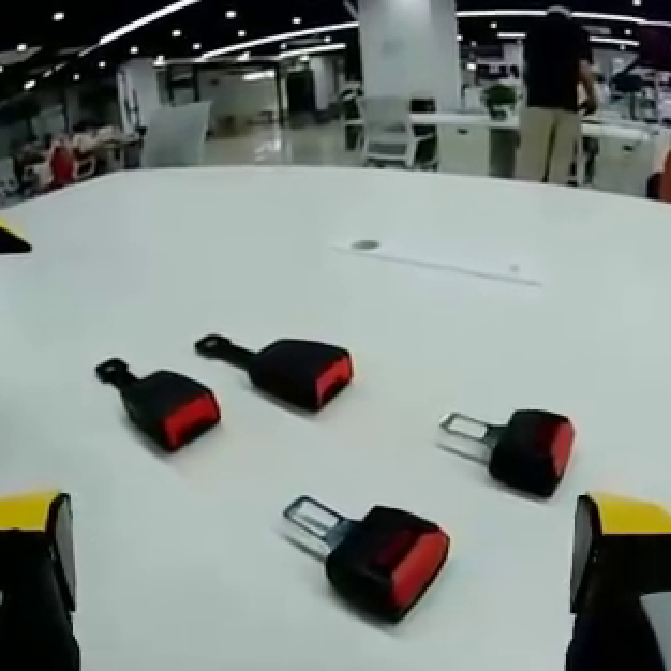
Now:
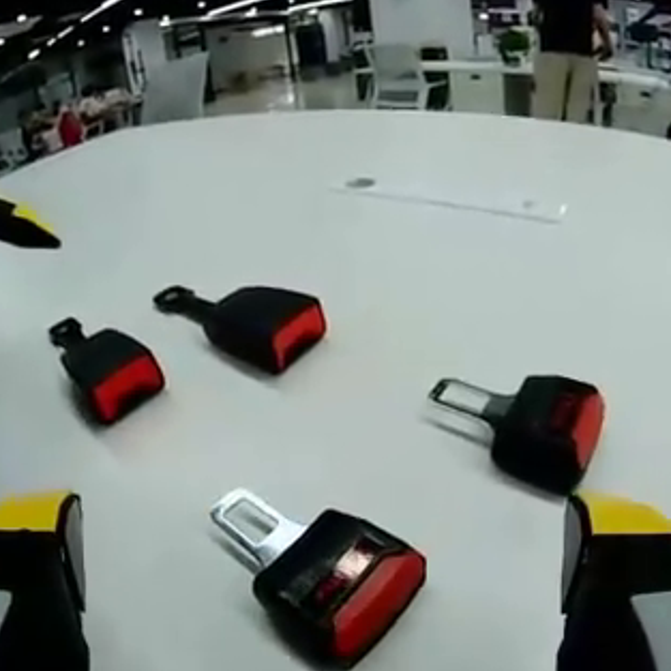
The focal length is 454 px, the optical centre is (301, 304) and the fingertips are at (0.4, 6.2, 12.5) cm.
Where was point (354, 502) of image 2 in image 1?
[394, 500]
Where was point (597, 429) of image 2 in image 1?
[568, 449]
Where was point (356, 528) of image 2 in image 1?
[401, 515]
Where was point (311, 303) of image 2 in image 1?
[342, 354]
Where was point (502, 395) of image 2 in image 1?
[497, 425]
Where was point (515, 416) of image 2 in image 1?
[507, 441]
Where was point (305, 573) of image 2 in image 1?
[368, 547]
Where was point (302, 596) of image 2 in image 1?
[368, 563]
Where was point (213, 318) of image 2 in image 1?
[254, 364]
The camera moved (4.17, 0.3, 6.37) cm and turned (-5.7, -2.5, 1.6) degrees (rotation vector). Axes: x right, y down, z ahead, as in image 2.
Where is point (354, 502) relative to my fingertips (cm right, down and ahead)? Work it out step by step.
Same point in image 1: (394, 500)
Lens distortion: too large to triangulate
Depth by eye ≈ 19.1 cm
Right of the camera ≈ 2.4 cm
Down from the camera ≈ 9.0 cm
From the fingertips = (right, down, depth) - fingertips = (2.4, 9.0, 19.1) - (0.4, 6.2, 12.5) = (2.0, 2.8, 6.6) cm
Between the fingers? no
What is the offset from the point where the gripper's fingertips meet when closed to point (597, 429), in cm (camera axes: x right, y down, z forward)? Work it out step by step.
Same point in image 1: (568, 449)
Lens distortion: too large to triangulate
Depth by eye ≈ 16.9 cm
Right of the camera ≈ 13.4 cm
Down from the camera ≈ 5.7 cm
From the fingertips = (right, down, depth) - fingertips = (13.4, 5.7, 16.9) - (0.4, 6.2, 12.5) = (13.0, -0.5, 4.4) cm
Between the fingers? no
